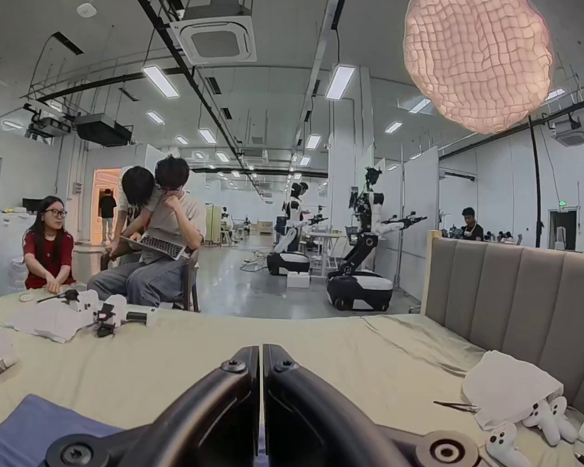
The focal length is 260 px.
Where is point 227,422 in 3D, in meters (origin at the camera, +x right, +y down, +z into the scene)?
(-0.019, 0.060, 0.067)

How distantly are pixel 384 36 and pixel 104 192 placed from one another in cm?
810.7

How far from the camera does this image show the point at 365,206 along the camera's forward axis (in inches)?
105.16

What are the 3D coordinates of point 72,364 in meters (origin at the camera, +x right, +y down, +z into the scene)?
(-0.551, 0.339, 0.445)

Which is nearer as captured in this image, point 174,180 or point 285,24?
point 174,180

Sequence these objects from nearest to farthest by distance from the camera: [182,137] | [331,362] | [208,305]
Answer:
[331,362], [208,305], [182,137]

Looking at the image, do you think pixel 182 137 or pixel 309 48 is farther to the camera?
pixel 182 137

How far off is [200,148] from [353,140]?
15.326 feet

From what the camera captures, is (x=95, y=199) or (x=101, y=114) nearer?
(x=101, y=114)

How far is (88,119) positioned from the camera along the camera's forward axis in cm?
479.1

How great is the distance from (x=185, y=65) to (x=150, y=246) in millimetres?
4068

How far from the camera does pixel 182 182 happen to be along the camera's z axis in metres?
1.50

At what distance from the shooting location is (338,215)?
234.11 inches

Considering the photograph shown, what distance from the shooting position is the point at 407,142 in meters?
7.20

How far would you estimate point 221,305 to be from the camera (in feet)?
8.77

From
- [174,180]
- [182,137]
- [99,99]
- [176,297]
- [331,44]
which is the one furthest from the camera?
[182,137]

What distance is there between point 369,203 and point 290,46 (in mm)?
4455

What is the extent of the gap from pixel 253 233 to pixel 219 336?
21.016 ft

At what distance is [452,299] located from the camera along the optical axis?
0.88 m

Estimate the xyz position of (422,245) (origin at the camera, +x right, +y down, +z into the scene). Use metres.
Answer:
(1.533, 0.137, 2.809)

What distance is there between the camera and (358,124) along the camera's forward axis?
6010 millimetres

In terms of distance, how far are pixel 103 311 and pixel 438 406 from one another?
0.99 meters

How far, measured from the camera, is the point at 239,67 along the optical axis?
18.600 feet
